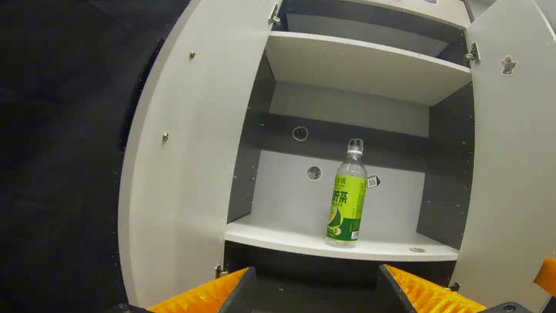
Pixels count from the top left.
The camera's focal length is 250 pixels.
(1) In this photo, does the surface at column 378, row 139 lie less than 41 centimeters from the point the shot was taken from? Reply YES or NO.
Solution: NO
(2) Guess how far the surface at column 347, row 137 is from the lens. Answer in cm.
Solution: 64.4 centimeters
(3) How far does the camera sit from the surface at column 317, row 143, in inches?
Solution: 25.7 inches
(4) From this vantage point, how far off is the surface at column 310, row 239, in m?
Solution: 0.445 meters
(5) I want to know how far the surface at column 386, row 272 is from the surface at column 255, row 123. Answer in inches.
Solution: 18.7 inches
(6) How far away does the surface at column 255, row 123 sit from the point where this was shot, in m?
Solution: 0.557 meters
